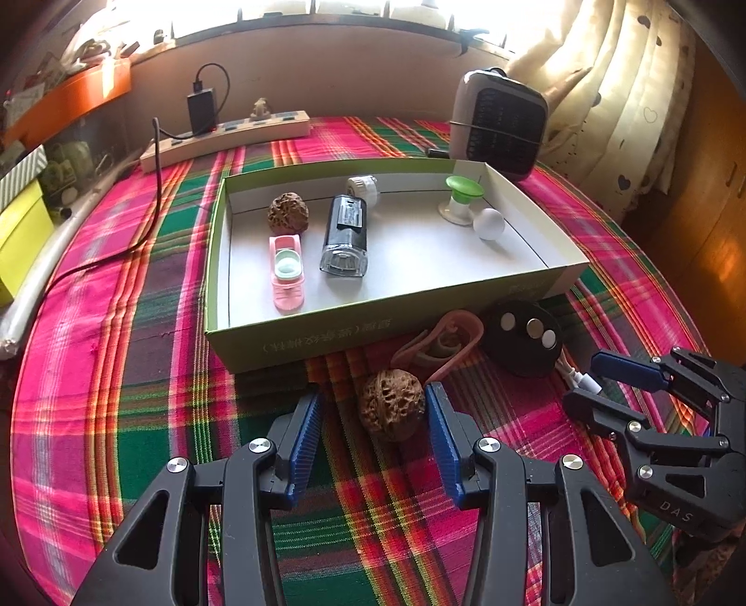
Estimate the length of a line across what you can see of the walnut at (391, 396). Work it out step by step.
True span ≈ 2.9 cm
Edges: (391, 369), (391, 440)
Span in the image = 440 − 369 = 71 px
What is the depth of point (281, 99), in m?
0.412
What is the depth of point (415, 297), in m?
0.123
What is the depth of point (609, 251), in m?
0.253
